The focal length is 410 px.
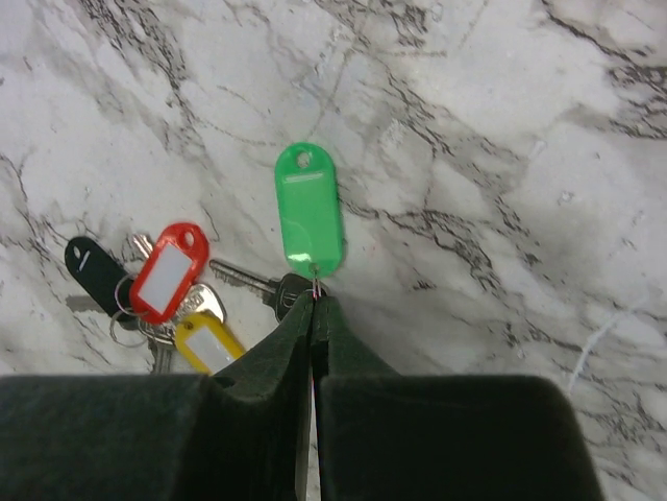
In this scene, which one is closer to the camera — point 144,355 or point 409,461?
point 409,461

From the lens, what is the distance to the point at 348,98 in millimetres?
139

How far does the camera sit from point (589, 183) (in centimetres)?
12.3

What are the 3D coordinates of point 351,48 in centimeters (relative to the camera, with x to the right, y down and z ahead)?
(0.5, -6.7, 13.5)

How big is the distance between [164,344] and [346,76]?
0.457 feet

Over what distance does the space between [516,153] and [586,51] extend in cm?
3.3

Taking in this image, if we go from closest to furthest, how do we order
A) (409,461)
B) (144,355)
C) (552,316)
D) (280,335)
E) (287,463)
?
(409,461) → (287,463) → (280,335) → (552,316) → (144,355)

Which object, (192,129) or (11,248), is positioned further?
(11,248)

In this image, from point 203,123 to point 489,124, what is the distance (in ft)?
0.34

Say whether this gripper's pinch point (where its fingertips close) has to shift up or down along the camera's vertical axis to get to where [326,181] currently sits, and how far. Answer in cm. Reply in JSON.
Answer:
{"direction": "up", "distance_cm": 4.3}

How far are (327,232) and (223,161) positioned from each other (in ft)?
0.17

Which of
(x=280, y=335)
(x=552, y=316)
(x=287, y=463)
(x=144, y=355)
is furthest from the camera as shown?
(x=144, y=355)

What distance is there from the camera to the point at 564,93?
0.12 metres

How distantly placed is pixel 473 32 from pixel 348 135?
49 mm

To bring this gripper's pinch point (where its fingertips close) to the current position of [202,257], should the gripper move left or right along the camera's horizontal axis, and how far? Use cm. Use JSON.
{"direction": "left", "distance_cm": 4.8}

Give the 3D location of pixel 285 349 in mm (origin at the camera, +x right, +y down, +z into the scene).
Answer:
(-11, 22, 93)

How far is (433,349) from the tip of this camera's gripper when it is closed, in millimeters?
46

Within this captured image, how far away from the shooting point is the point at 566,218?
0.13 meters

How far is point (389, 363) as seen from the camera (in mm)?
156

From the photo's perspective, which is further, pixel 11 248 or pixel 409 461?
pixel 11 248

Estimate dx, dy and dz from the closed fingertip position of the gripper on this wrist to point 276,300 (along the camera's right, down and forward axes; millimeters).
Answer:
(-17, 1, 15)

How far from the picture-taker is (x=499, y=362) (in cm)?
14.3

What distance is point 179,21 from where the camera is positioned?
0.496ft

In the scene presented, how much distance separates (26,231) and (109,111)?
0.08 metres

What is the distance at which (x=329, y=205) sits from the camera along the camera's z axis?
143 millimetres

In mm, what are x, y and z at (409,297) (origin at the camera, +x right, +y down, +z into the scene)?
(26, 16, 148)

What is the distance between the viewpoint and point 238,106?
152 millimetres
